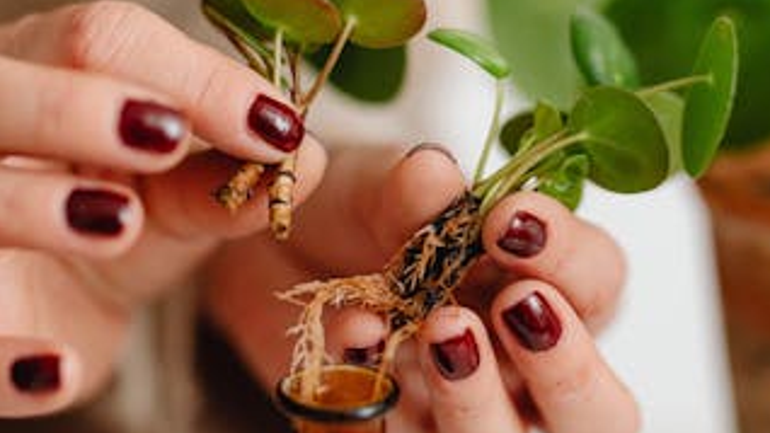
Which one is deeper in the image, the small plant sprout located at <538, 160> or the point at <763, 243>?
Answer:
The point at <763, 243>
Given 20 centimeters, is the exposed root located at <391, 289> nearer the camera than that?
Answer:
Nope
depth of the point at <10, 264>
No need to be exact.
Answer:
45 centimeters
